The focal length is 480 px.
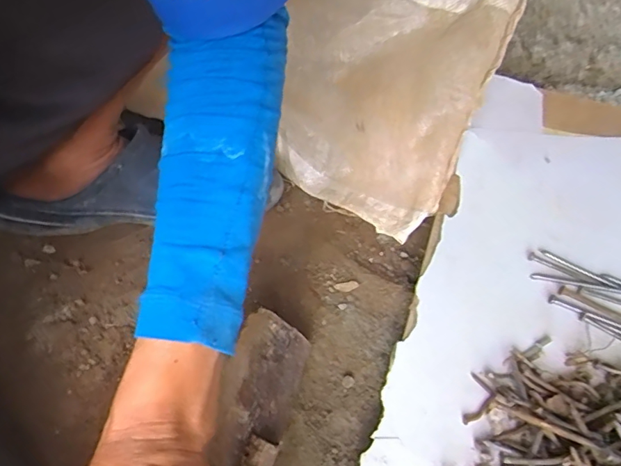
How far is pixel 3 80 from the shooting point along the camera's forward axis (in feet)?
0.918

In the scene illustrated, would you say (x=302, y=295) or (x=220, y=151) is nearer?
(x=220, y=151)

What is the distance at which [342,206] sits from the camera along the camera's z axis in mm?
496

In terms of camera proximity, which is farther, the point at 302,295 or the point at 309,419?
the point at 302,295

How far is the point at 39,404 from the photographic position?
0.329m

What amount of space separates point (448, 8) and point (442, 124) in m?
0.154

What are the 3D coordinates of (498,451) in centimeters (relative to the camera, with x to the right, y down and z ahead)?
(12.2, 14.2, 31.4)

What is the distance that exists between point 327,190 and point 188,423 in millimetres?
321

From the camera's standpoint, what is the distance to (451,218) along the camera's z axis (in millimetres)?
462

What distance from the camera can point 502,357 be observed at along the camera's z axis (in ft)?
1.190

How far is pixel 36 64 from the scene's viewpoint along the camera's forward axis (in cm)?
28.3

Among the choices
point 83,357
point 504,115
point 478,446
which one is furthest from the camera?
point 504,115

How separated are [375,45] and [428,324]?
1.116ft

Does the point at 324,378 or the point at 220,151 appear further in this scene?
the point at 324,378

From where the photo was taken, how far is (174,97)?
0.953 ft

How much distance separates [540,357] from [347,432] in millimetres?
159

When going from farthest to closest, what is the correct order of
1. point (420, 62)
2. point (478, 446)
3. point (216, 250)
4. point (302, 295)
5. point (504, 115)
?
point (504, 115) > point (420, 62) > point (302, 295) > point (478, 446) > point (216, 250)

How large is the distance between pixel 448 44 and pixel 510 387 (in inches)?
13.71

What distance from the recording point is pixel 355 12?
54.9cm

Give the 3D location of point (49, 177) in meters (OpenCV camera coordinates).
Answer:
(-0.223, -0.048, 0.399)

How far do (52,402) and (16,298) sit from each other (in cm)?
11.1

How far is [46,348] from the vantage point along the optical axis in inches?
14.04

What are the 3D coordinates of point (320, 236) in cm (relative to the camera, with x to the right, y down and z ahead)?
(1.0, 0.4, 46.4)
